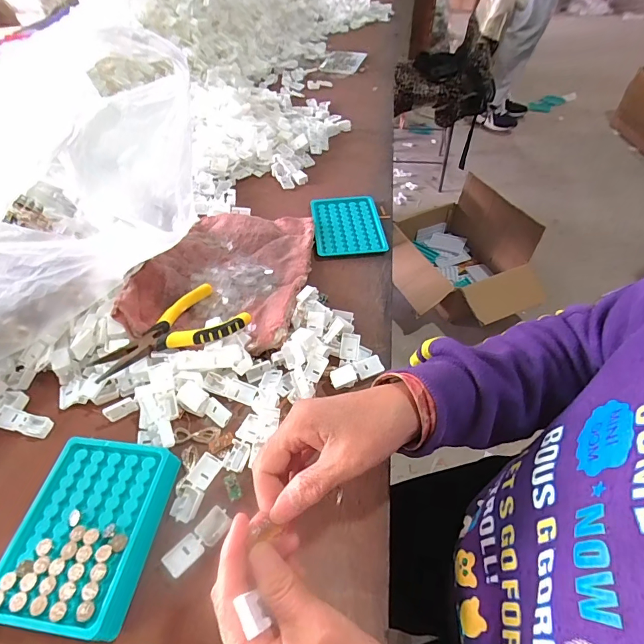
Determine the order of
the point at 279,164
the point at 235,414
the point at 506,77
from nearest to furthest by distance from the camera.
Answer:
the point at 235,414
the point at 279,164
the point at 506,77

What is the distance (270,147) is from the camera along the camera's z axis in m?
0.69

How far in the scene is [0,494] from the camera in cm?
36.2

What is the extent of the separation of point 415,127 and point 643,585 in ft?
8.12

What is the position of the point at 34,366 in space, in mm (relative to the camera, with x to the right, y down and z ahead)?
(-303, 46, 423)

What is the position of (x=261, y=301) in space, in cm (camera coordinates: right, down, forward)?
(-7.2, -2.4, 48.0)

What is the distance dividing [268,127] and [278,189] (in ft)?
0.42

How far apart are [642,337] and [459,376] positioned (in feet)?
0.36

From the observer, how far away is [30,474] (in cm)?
37.5

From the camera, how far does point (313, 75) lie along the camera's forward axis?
0.94 metres

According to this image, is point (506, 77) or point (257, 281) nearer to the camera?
point (257, 281)

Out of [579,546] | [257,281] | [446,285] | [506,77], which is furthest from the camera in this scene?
[506,77]

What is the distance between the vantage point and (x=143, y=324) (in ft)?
1.40

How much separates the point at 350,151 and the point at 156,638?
721mm

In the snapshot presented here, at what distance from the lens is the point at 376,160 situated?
2.322 feet

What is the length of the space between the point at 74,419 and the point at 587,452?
1.442 feet

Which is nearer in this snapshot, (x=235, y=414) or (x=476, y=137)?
(x=235, y=414)

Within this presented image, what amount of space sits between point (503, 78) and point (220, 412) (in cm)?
250.9

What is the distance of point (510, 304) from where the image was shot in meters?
1.29

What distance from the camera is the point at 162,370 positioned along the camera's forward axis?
397mm

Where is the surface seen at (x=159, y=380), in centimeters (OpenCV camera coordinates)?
(-15.8, 5.7, 39.2)

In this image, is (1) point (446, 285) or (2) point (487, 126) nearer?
(1) point (446, 285)

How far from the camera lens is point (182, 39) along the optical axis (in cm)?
87.6
